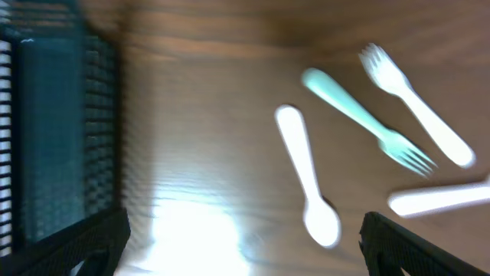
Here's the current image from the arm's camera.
Q1. from the fingertips, is the white spoon at pixel [320, 217] under 0.09 meters away
A1. No

